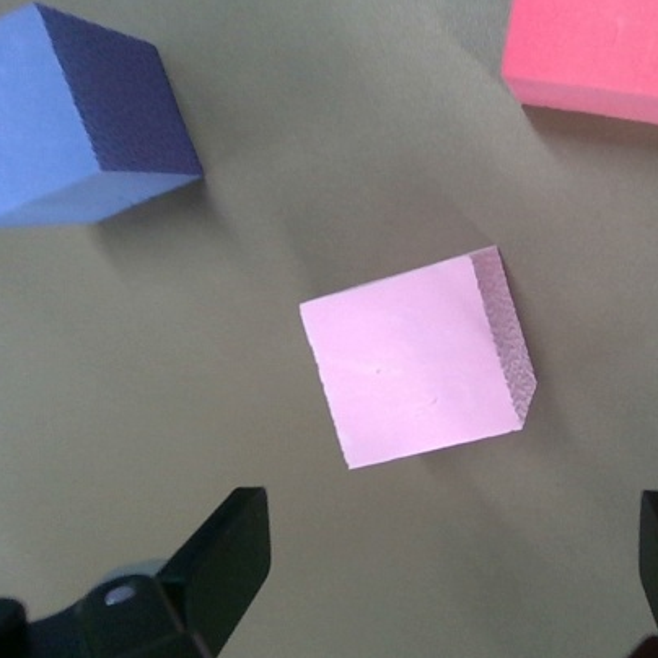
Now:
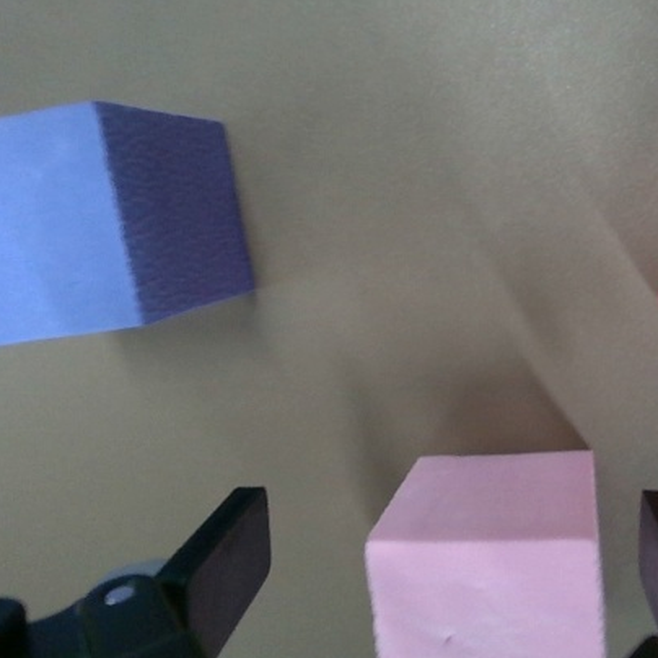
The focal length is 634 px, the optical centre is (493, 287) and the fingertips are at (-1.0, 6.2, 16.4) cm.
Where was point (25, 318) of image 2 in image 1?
[13, 186]
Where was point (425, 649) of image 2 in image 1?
[363, 385]
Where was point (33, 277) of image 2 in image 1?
[13, 153]
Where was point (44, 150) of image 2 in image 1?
[5, 50]
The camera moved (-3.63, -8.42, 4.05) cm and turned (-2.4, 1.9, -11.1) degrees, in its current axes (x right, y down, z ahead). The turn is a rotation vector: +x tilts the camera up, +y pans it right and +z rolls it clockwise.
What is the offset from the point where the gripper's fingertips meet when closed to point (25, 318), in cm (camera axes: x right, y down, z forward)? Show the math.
In image 1: (13, 186)
Lens distortion: small
With the camera's turn undone = (13, 186) rotated by (2.4, -1.9, 11.1) degrees = (6, 59)
Disparity in y = 59 − 318 = -259 px
Pixels from centre = 59 − 287 = -228 px
Depth = (focal length × move down − pixels from centre × move ahead) ÷ disparity = (634 × (-8.42) − (-228) × 4.05) ÷ (-259) = (-5338.28 − (-923.4)) ÷ (-259) = -4414.88 ÷ (-259) = 17.0 cm
Right of the camera ≈ -12.7 cm
Down from the camera ≈ 0.9 cm
Offset = (right, down, depth) − fingertips = (-12.7, 0.9, 17.0) − (-1.0, 6.2, 16.4) = (-11.7, -5.3, 0.6) cm
Is that point where the fingertips would close? no
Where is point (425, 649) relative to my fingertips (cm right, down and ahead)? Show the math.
In image 1: (363, 385)
Lens distortion: small
With the camera's turn undone = (363, 385) rotated by (2.4, -1.9, 11.1) degrees = (328, 330)
Disparity in y = 330 − 649 = -319 px
Pixels from centre = 330 − 287 = 43 px
Depth = (focal length × move down − pixels from centre × move ahead) ÷ disparity = (634 × (-8.42) − 43 × 4.05) ÷ (-319) = (-5338.28 − 174.15) ÷ (-319) = -5512.43 ÷ (-319) = 17.3 cm
Right of the camera = (x − centre x) × depth ÷ focal length = (425 − 493) × 17.3 ÷ 634 = -1.9 cm
Down from the camera = (y − centre y) × depth ÷ focal length = (649 − 287) × 17.3 ÷ 634 = 9.9 cm
Offset = (right, down, depth) − fingertips = (-1.9, 9.9, 17.3) − (-1.0, 6.2, 16.4) = (-0.9, 3.7, 0.9) cm
Is that point where the fingertips would close? no
